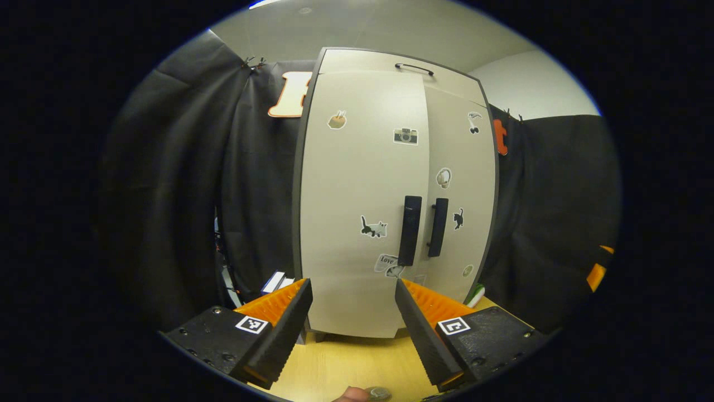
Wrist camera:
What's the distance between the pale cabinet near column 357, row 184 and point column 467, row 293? 20.1 inches
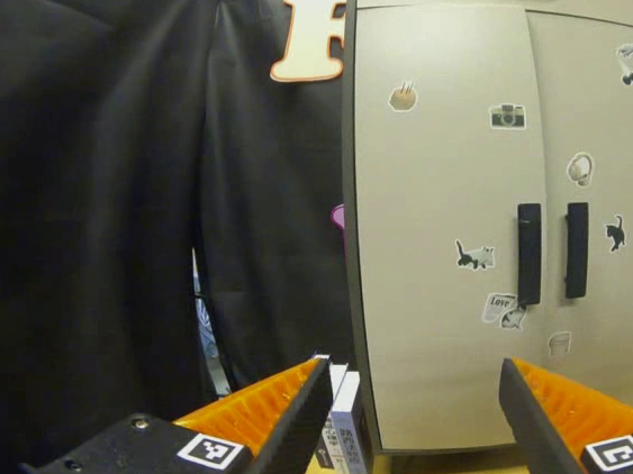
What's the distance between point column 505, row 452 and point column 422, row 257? 21.3 inches
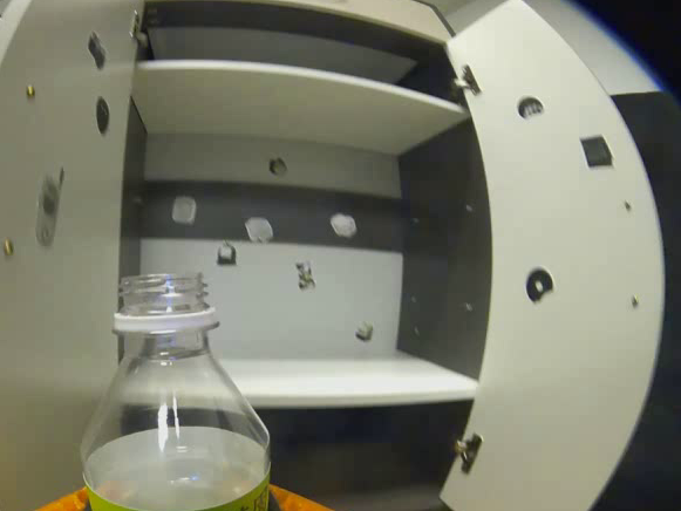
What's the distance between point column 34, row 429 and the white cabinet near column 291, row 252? 20.6 inches
